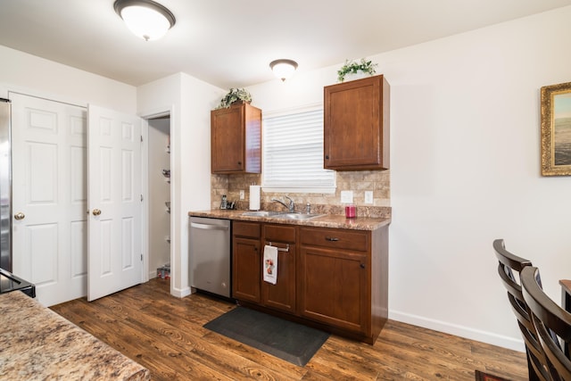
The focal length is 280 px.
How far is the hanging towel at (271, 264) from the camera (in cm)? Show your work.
Opposite edges: (271, 245), (269, 283)
Actual span ≈ 35.6 cm
Span in the image = √((271 - 269)² + (283 - 245)²) = 38 px
Distance = focal length × actual span / span in the image = 280 × 35.6 / 38 = 262.3 cm
